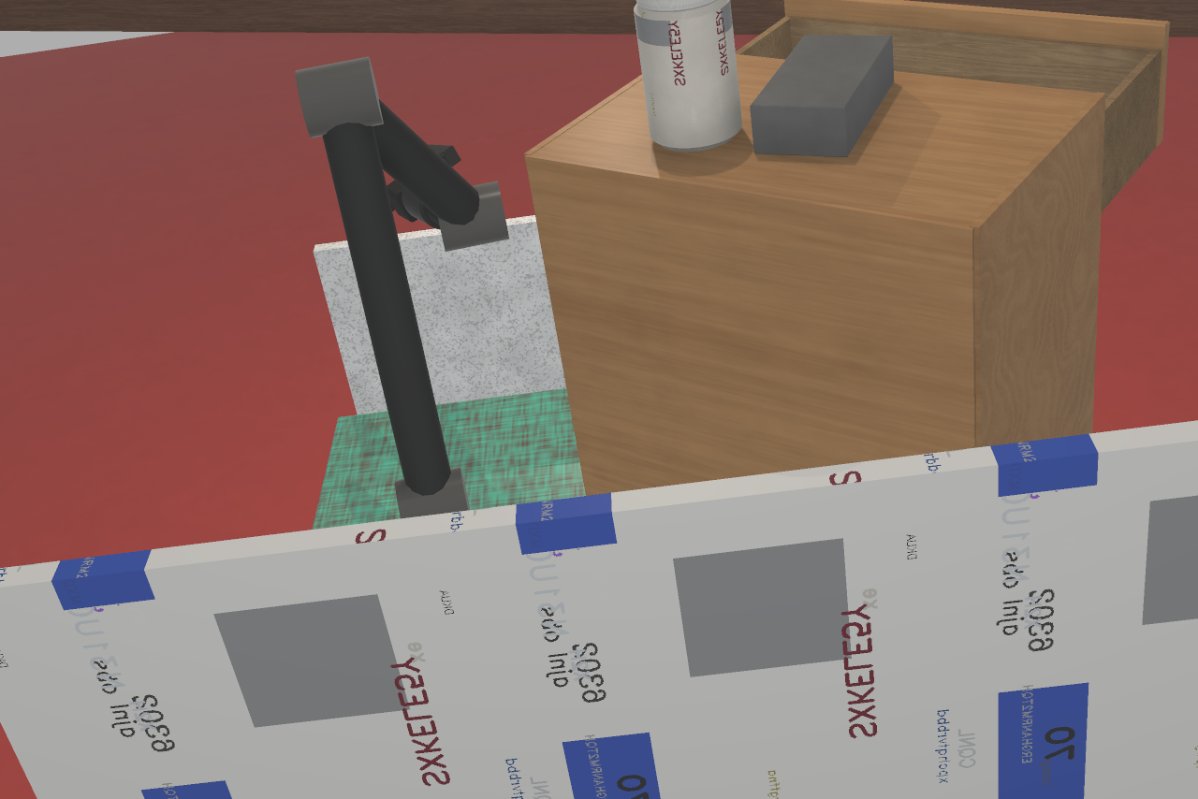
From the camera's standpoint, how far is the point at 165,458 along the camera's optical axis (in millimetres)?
3358

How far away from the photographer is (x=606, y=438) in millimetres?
1458

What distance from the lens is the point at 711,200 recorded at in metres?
1.230

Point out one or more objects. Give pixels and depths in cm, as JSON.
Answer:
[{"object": "box", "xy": [823, 95], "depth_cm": 123.5}]

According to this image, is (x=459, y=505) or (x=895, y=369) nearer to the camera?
(x=895, y=369)

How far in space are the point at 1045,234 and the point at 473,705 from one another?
59.0 centimetres

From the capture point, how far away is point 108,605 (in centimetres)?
95.6

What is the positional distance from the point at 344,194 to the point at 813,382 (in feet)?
1.608

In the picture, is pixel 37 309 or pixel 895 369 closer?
pixel 895 369

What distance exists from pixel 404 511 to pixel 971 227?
0.693 m

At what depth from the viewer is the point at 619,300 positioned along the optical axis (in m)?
1.351

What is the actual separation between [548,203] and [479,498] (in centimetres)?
56.6

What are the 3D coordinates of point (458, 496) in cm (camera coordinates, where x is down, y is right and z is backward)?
(9.9, -14.3, -156.5)

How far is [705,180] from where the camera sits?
1235 mm

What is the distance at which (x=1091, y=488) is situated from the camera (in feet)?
3.014

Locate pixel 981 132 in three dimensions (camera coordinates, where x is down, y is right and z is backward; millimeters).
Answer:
(-215, 308, -1237)

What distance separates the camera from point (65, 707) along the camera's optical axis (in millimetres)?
1001
